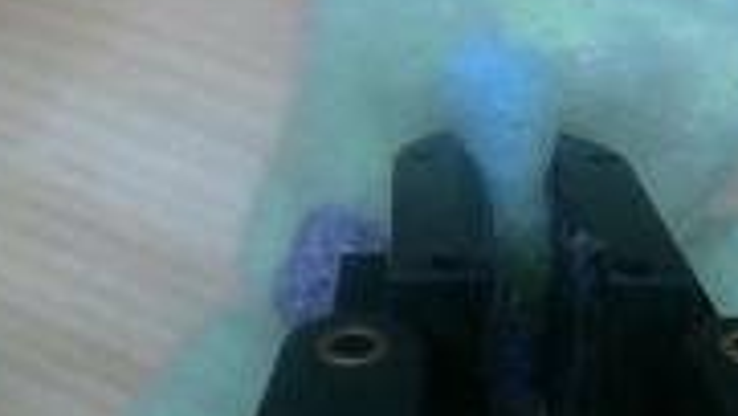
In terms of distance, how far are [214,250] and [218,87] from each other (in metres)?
0.041

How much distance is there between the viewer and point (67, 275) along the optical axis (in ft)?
0.578

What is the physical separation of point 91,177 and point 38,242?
0.017 metres

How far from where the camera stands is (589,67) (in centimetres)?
10.0

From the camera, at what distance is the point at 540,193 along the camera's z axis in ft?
0.284

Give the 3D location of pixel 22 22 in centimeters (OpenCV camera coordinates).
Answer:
(-8.1, -4.4, 21.1)

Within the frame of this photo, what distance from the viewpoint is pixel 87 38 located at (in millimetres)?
207

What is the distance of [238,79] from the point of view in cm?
19.8

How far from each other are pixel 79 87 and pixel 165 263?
0.167ft

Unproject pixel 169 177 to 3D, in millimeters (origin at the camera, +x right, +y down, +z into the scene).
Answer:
(-41, -7, 186)

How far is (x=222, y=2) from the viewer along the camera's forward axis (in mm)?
210

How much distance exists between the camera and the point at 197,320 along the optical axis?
0.169 meters

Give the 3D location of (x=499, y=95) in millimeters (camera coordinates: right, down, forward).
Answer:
(13, -12, 90)

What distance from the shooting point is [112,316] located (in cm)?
17.1

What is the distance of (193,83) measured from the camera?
198 millimetres
